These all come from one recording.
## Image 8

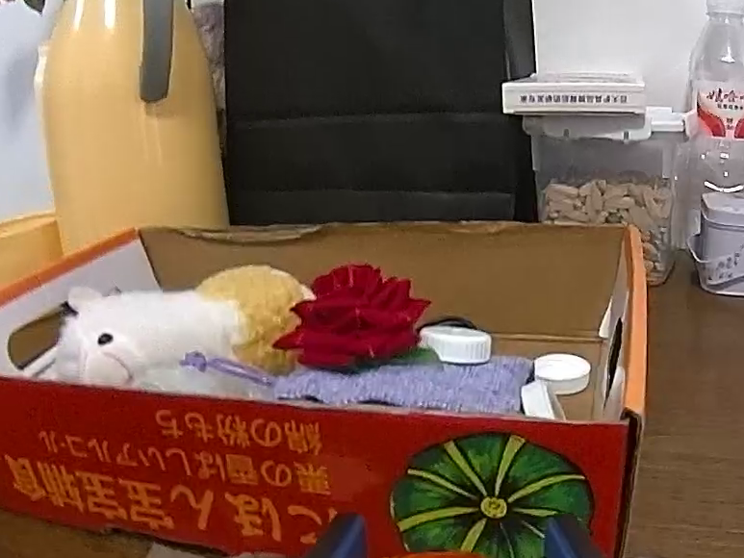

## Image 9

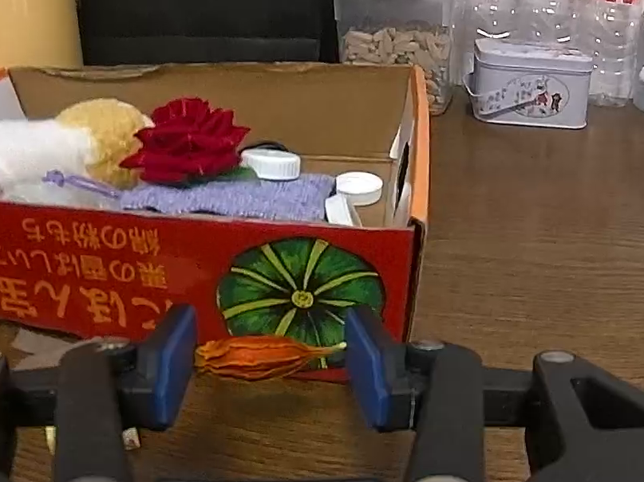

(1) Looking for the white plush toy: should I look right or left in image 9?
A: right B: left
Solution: B
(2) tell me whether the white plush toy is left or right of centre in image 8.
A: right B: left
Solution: B
